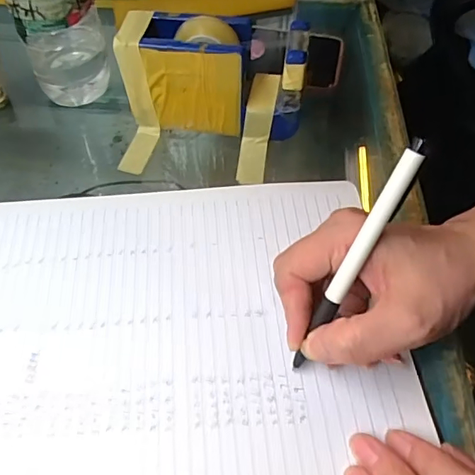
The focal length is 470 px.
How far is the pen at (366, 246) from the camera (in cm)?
23.2
